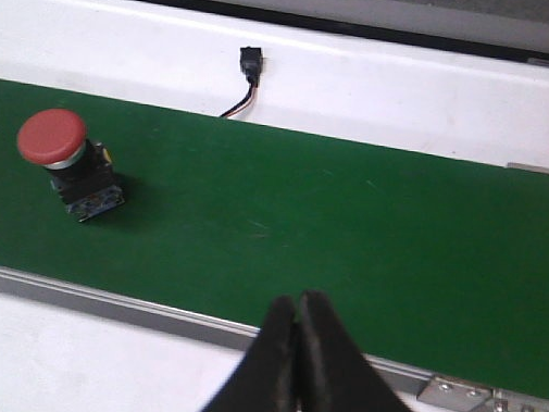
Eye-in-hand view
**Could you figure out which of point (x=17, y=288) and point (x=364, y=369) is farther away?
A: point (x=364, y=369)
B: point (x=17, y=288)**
B

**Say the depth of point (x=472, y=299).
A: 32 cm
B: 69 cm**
A

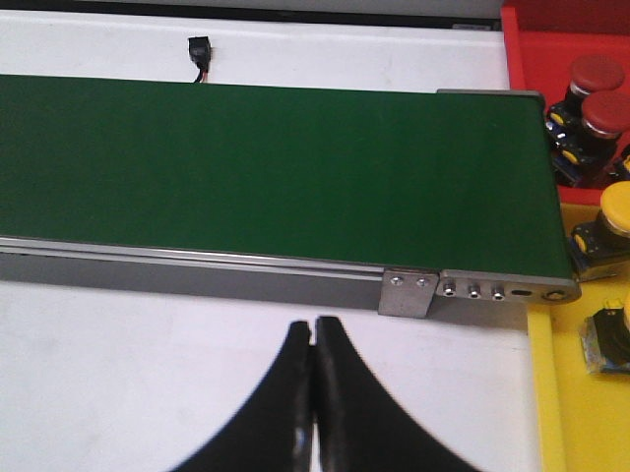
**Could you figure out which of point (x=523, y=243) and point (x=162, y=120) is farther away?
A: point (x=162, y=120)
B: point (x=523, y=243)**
A

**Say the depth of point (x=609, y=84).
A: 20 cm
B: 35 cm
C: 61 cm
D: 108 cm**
B

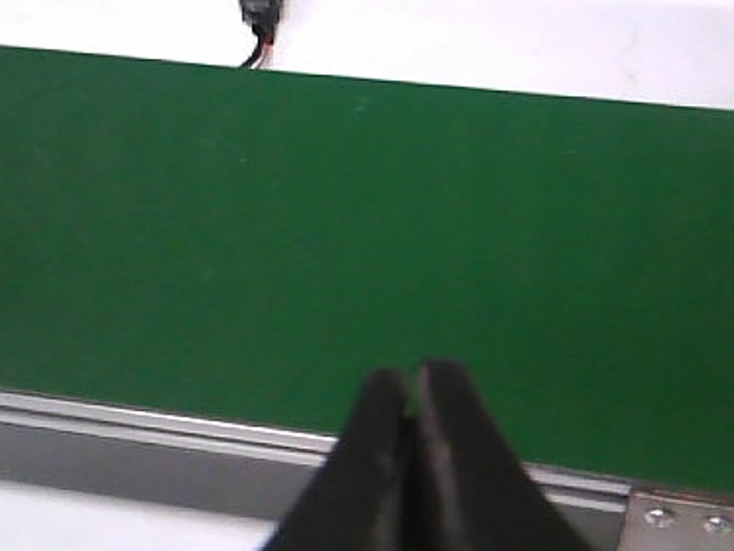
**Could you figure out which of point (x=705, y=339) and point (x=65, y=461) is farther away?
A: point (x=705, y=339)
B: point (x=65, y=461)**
B

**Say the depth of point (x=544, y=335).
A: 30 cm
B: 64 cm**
A

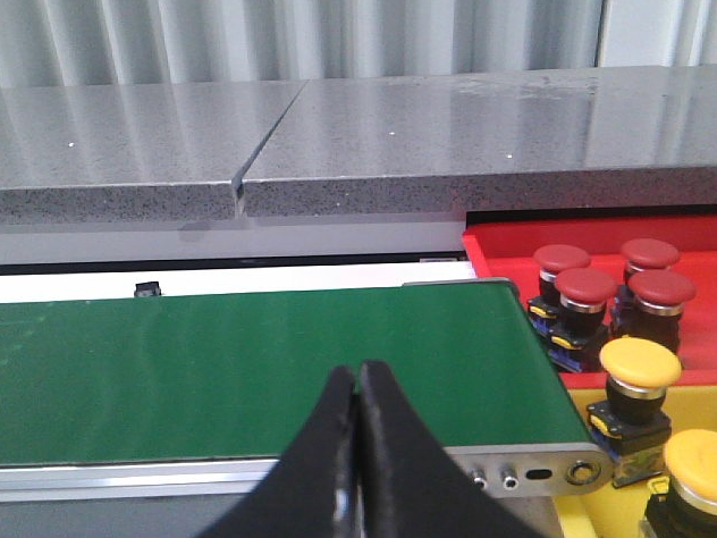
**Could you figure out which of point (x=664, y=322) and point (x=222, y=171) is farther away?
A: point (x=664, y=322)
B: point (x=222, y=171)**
B

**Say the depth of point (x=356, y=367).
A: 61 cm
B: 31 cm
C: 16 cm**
B

